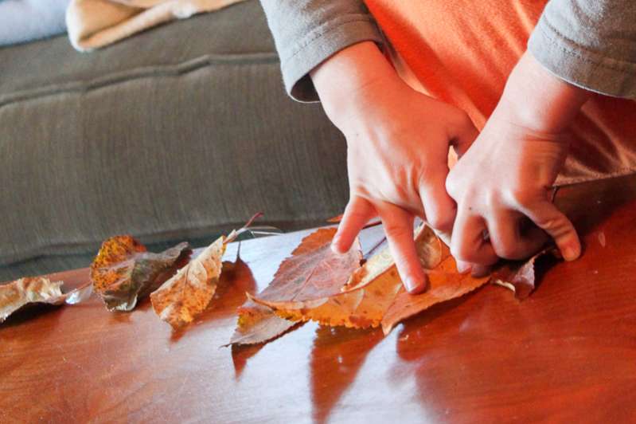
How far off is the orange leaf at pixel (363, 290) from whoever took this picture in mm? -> Around 599 millimetres.
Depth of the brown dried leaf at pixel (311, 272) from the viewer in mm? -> Around 634 millimetres.
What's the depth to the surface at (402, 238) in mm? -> Around 615 millimetres.
